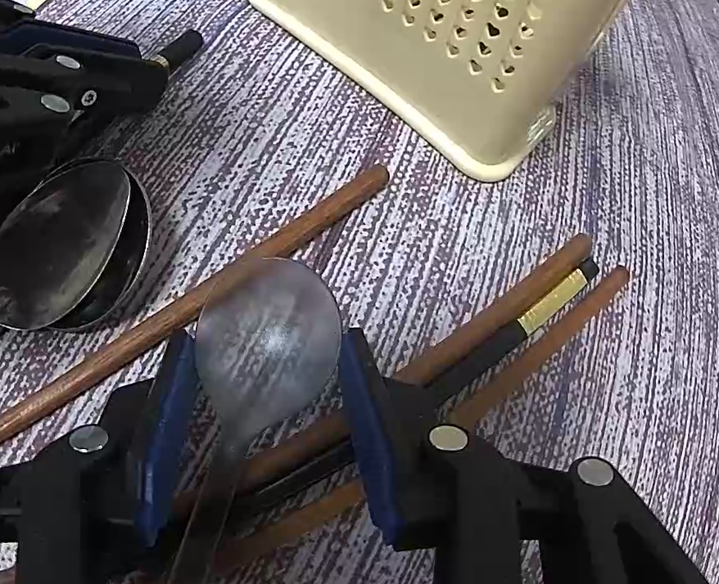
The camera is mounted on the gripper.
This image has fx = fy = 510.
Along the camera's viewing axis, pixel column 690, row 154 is 20.3 centimeters out.
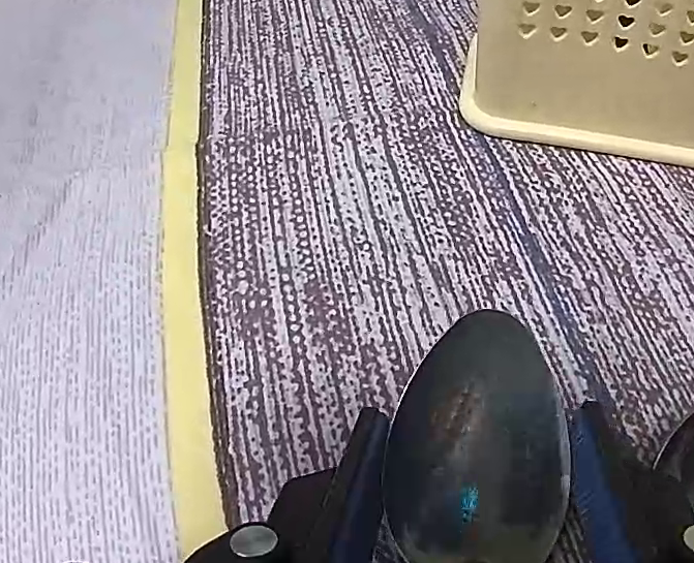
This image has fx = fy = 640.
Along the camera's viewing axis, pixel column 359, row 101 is 20.0 centimeters out.
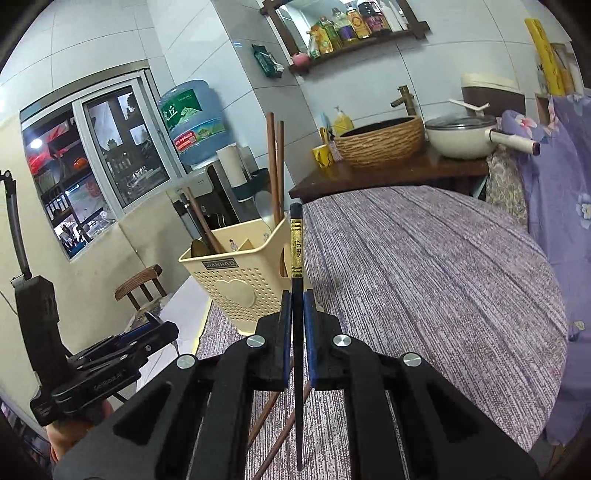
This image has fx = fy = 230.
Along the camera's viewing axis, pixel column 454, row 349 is 17.7 centimeters out.
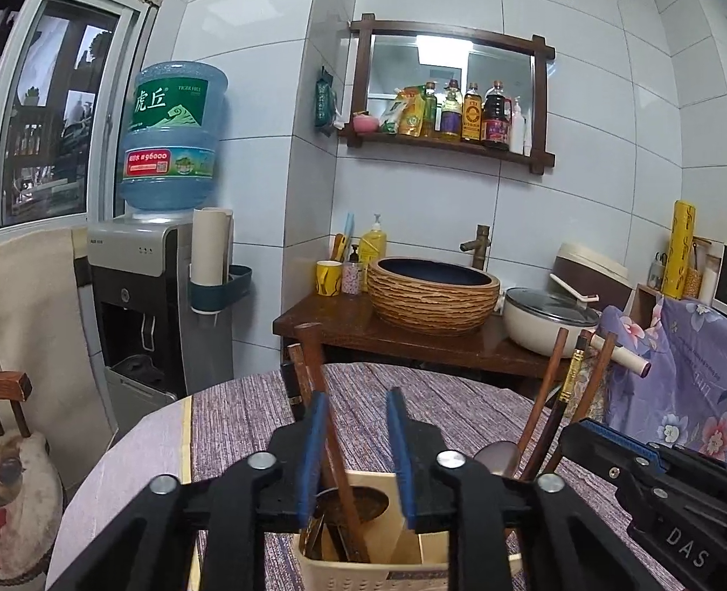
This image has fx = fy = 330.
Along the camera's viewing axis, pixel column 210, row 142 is 69.7 centimeters out.
